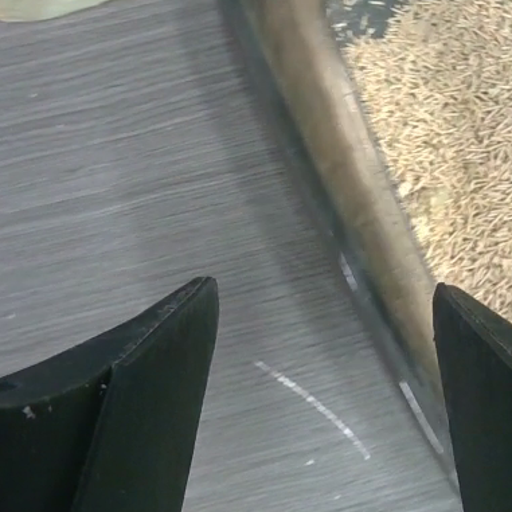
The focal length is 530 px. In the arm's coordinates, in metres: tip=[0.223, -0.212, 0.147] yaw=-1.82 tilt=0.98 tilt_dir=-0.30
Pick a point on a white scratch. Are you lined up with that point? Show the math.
White scratch: at (278, 376)
Spot straight below the gripper: (306, 288)
Gap right in the image ≈ -0.014 m
Gap up in the image ≈ -0.047 m
Image right, in the arm's axes = (cos(yaw), sin(yaw)) = (cos(-1.82), sin(-1.82)) = (-0.247, -0.969)
Image up, in the arm's axes = (-sin(yaw), cos(yaw)) = (0.969, -0.247)
Move = gap right × image right + gap up × image up = -0.014 × (-0.247, -0.969) + (-0.047) × (0.969, -0.247) = (-0.042, 0.025) m
New position = tip + move = (0.223, -0.212) + (-0.042, 0.025) = (0.181, -0.187) m
Length of the move = √((-0.042)² + 0.025²) = 0.049 m
Lined up (within 0.02 m)? 0.049 ≥ 0.02, so no
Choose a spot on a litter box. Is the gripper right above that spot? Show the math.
Litter box: at (293, 27)
Spot straight below the gripper: (306, 288)
Gap right in the image ≈ -0.009 m
Gap up in the image ≈ 0.094 m
Image right, in the arm's axes = (cos(yaw), sin(yaw)) = (cos(-1.82), sin(-1.82)) = (-0.247, -0.969)
Image up, in the arm's axes = (-sin(yaw), cos(yaw)) = (0.969, -0.247)
Move = gap right × image right + gap up × image up = -0.009 × (-0.247, -0.969) + 0.094 × (0.969, -0.247) = (0.093, -0.014) m
New position = tip + move = (0.223, -0.212) + (0.093, -0.014) = (0.316, -0.226) m
Length of the move = √(0.093² + (-0.014)²) = 0.094 m
Lined up (within 0.02 m)? 0.094 ≥ 0.02, so no
